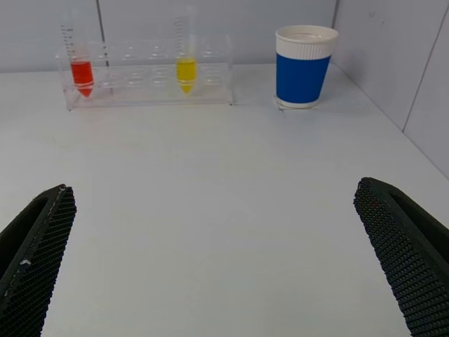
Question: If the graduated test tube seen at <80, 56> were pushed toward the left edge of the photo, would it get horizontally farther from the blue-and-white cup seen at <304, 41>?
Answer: yes

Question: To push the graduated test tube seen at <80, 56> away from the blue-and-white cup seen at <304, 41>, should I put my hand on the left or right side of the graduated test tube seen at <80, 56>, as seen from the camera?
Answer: right

